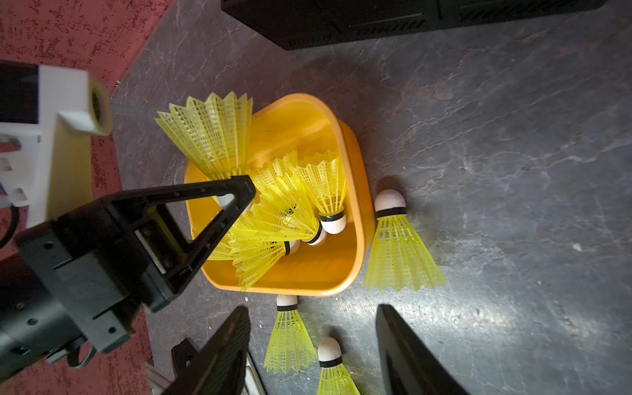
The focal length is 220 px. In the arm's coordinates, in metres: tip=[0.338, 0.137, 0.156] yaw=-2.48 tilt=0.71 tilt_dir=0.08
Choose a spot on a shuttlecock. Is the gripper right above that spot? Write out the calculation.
Shuttlecock: at (402, 266)
Where the gripper would land: (386, 251)
Gap right in the picture ≈ 0.013 m
Gap up in the picture ≈ -0.008 m
Picture right, in the arm's axes = (cos(yaw), sin(yaw)) = (cos(-2.48), sin(-2.48)) = (-0.789, -0.614)
Picture up, in the arm's axes = (-sin(yaw), cos(yaw)) = (0.614, -0.789)
Move = gap right * picture right + gap up * picture up = 0.013 * (-0.789, -0.614) + (-0.008) * (0.614, -0.789) = (-0.015, -0.002) m
Target = tip + move = (0.338, 0.137) + (-0.015, -0.002) = (0.323, 0.135) m
Distance to move = sqrt((-0.015)^2 + (-0.002)^2) = 0.015 m
Lined up (within 0.02 m)? 0.015 < 0.02, so yes
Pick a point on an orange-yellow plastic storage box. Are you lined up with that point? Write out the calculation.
Orange-yellow plastic storage box: at (297, 124)
Where the gripper would land: (386, 251)
Gap right in the picture ≈ -0.102 m
Gap up in the picture ≈ 0.105 m
Picture right, in the arm's axes = (cos(yaw), sin(yaw)) = (cos(-2.48), sin(-2.48)) = (-0.789, -0.614)
Picture up, in the arm's axes = (-sin(yaw), cos(yaw)) = (0.614, -0.789)
Move = gap right * picture right + gap up * picture up = -0.102 * (-0.789, -0.614) + 0.105 * (0.614, -0.789) = (0.145, -0.020) m
Target = tip + move = (0.338, 0.137) + (0.145, -0.020) = (0.483, 0.117) m
Distance to move = sqrt(0.145^2 + (-0.020)^2) = 0.146 m
Lined up (within 0.02 m)? 0.146 >= 0.02, so no
